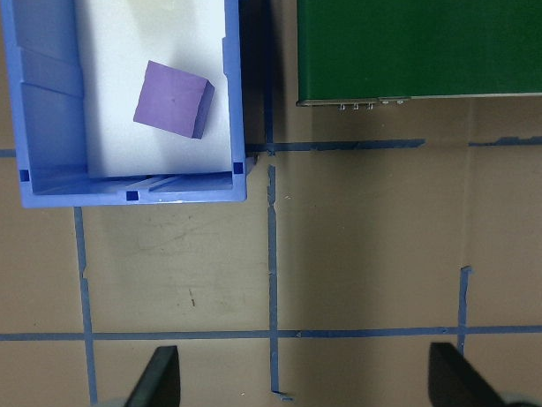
Question: camera to the purple block at x=172, y=99 distance pls
Answer: Depth: 16.0 inches.

Question: What's the distance between the point at x=381, y=262 and the point at x=380, y=361?
Answer: Close to 5.2 inches.

Question: Is the point at x=238, y=103 nearer to the camera than the point at x=380, y=361, or the other way round?
Answer: It looks like the point at x=238, y=103 is nearer.

Question: Let me know the depth of the point at x=381, y=262.
Answer: The camera is 19.8 inches from the point at x=381, y=262.

Question: How much more distant than the point at x=238, y=139 is the point at x=327, y=290?
Answer: Around 6.1 inches deeper.

Question: So how far away from us is the point at x=6, y=355 in this picture?
Answer: Estimated at 21.1 inches.

Question: How far off is the point at x=333, y=376 from whoever took this picture?
Answer: It's roughly 20.8 inches from the lens.

